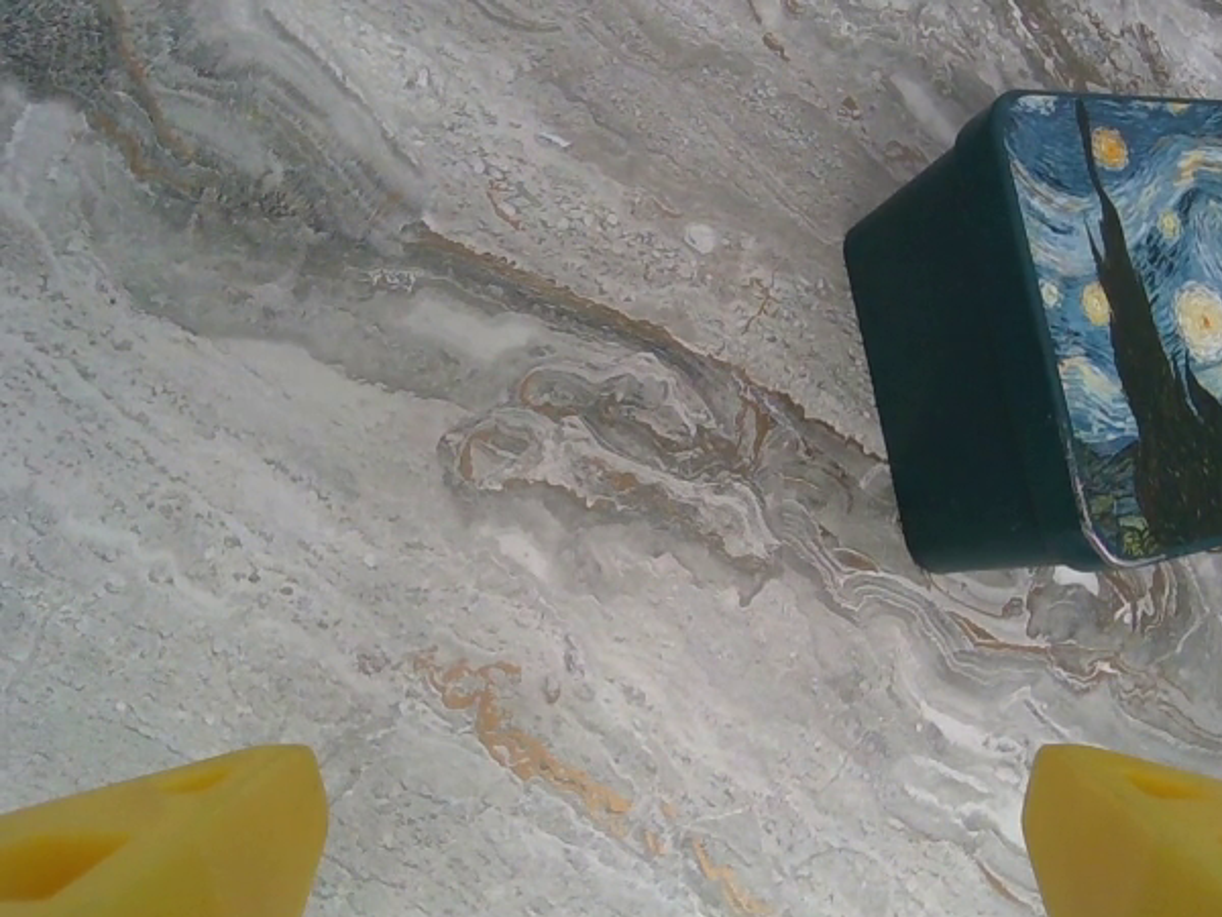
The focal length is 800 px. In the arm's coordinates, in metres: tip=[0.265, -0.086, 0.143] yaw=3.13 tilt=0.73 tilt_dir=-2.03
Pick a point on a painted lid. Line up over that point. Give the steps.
Painted lid: pixel (1161, 208)
Where the gripper would land: (497, 715)
Gap right in the image ≈ 0.166 m
Gap up in the image ≈ 0.137 m
Image right, in the arm's axes = (cos(yaw), sin(yaw)) = (cos(3.13), sin(3.13)) = (-1.000, 0.012)
Image up, in the arm's axes = (-sin(yaw), cos(yaw)) = (-0.012, -1.000)
Move = gap right * image right + gap up * image up = 0.166 * (-1.000, 0.012) + 0.137 * (-0.012, -1.000) = (-0.168, -0.135) m
Goal = tip + move = (0.265, -0.086) + (-0.168, -0.135) = (0.097, -0.221) m
Distance to move = sqrt((-0.168)^2 + (-0.135)^2) = 0.216 m
Lined up before the move (within 0.02 m)? 0.216 >= 0.02, so no
